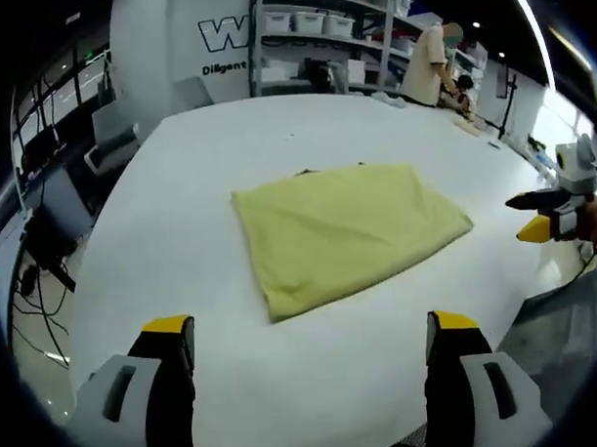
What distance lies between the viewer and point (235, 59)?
1.801m

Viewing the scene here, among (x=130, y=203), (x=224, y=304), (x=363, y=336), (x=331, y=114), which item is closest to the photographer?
(x=363, y=336)

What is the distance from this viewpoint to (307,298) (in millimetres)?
202

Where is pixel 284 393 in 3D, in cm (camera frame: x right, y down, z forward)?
(-1.4, 14.7, 13.4)

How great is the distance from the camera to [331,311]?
19.2 centimetres

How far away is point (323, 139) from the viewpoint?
48.7 cm

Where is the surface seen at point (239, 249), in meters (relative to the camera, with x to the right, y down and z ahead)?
(-0.072, 0.032, 0.246)

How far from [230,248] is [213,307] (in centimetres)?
8.0

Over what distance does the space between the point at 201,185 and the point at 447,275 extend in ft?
1.360

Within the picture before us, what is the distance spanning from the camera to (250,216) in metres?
0.280

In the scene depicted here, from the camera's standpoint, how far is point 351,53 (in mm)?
2132

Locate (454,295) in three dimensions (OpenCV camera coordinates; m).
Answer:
(0.194, 0.090, 0.193)

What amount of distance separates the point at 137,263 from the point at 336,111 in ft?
2.534

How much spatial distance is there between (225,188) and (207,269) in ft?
0.522

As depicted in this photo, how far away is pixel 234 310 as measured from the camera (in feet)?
0.625

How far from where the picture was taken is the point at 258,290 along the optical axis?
8.22 inches

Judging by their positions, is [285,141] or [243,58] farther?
[243,58]

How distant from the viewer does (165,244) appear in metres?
0.247

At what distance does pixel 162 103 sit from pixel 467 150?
2.552 m

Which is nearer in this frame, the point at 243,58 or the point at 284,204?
the point at 284,204

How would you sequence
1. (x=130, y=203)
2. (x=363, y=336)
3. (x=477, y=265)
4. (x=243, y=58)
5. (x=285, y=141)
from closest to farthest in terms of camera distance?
1. (x=363, y=336)
2. (x=477, y=265)
3. (x=130, y=203)
4. (x=285, y=141)
5. (x=243, y=58)

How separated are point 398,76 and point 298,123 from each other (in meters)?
3.253

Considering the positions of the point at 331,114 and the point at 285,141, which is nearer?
the point at 285,141
